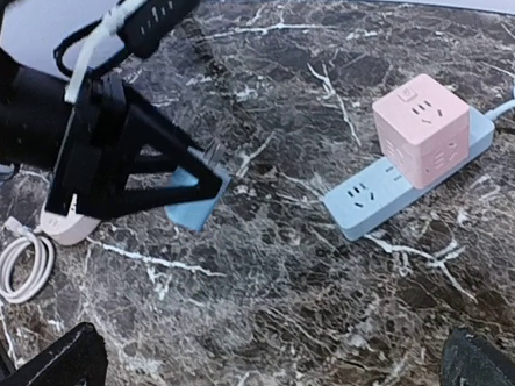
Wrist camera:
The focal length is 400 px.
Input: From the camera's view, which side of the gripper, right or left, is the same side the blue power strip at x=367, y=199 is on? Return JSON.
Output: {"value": "right"}
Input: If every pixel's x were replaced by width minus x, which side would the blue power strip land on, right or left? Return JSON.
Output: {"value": "left"}
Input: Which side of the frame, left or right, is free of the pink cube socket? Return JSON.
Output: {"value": "left"}
